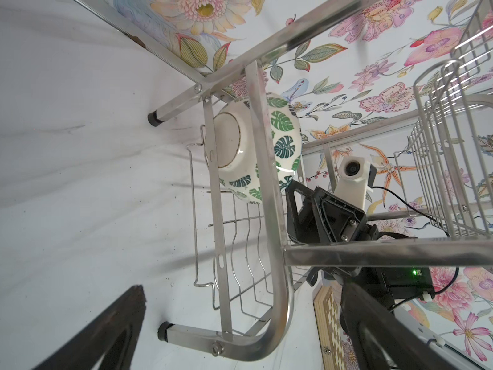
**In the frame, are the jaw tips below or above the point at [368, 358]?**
above

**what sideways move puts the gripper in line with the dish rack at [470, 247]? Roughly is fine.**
11 cm to the right

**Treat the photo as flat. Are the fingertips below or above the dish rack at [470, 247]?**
below

